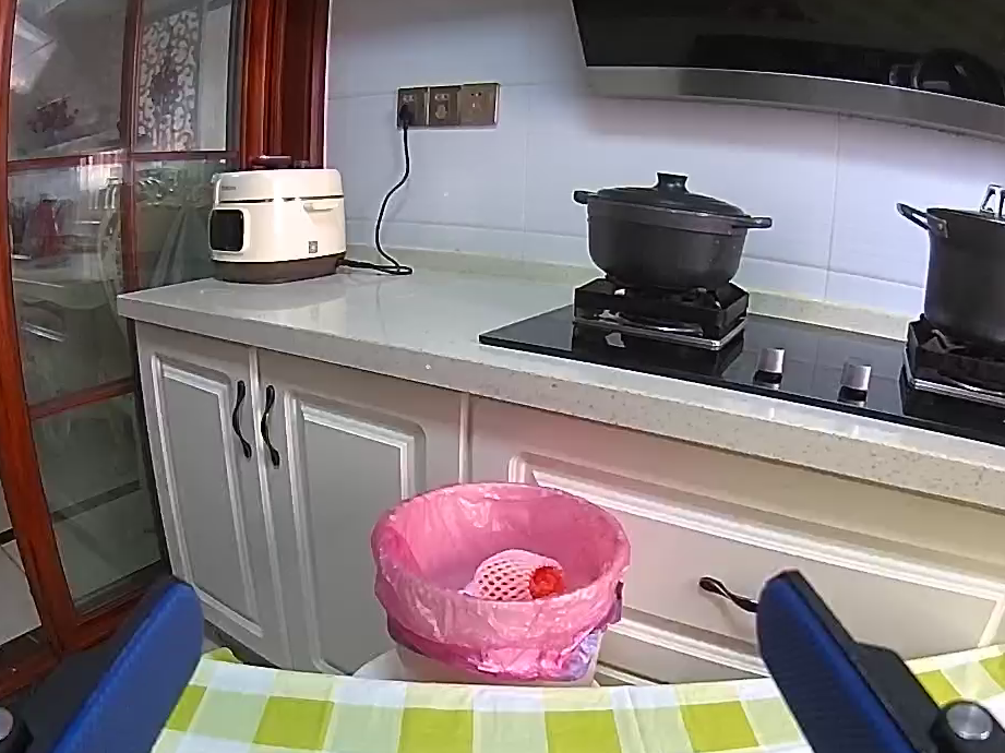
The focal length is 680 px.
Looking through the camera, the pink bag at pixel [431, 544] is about 0.718 metres away.
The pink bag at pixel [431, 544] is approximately 0.217 metres in width.
